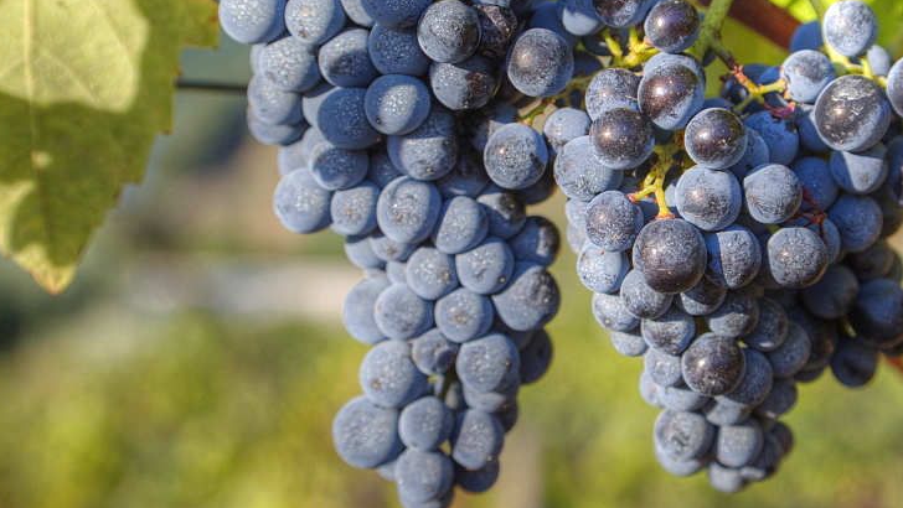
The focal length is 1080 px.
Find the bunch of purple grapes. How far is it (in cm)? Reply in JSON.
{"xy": [398, 131], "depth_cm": 20.1}
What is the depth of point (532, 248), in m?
0.217
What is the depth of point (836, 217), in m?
0.205
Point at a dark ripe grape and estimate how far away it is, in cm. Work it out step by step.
Location: (851, 113)
Endpoints: (815, 129), (886, 98)
Span in pixels = sqrt((886 - 815)^2 + (129 - 98)^2) = 77 px
Physical span: about 1.4 cm
Distance = focal length * physical span / span in pixels = 1080 * 1.4 / 77 = 19.6 cm
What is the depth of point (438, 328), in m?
0.220
